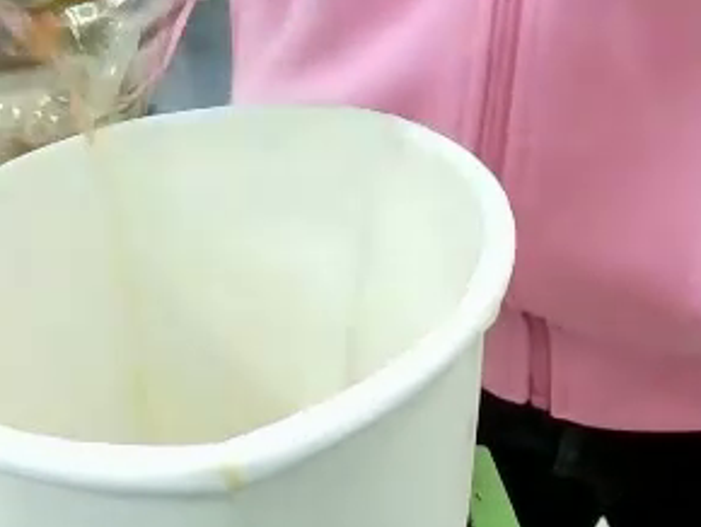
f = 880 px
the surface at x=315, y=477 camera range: 7.5 cm
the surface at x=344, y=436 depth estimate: 7.5 cm
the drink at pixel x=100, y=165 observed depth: 13.5 cm
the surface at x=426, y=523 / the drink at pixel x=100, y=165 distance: 7.8 cm
